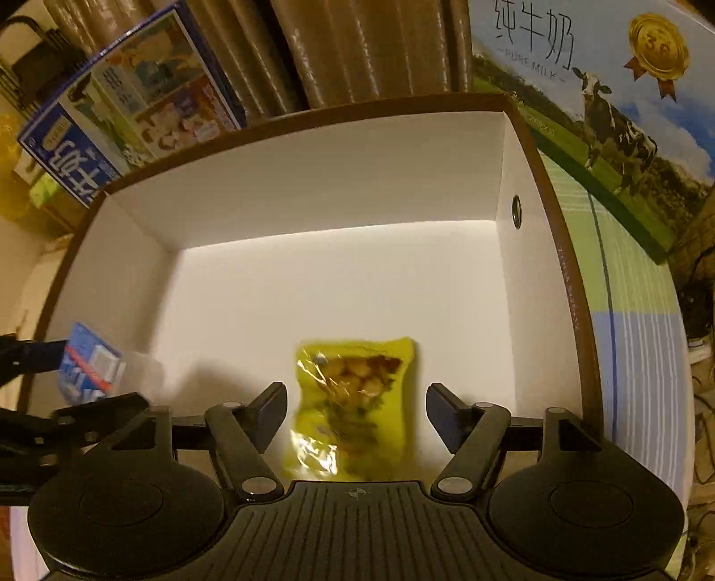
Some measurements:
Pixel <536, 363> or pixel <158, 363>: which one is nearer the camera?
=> pixel <536, 363>
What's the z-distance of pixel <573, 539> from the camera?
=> 37 mm
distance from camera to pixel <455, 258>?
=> 243 mm
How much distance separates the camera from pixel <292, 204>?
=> 253 mm
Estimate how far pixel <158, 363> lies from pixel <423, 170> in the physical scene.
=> 276 mm
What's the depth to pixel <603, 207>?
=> 231 mm
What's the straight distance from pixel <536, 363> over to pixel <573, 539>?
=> 129 mm
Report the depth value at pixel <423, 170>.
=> 210 mm
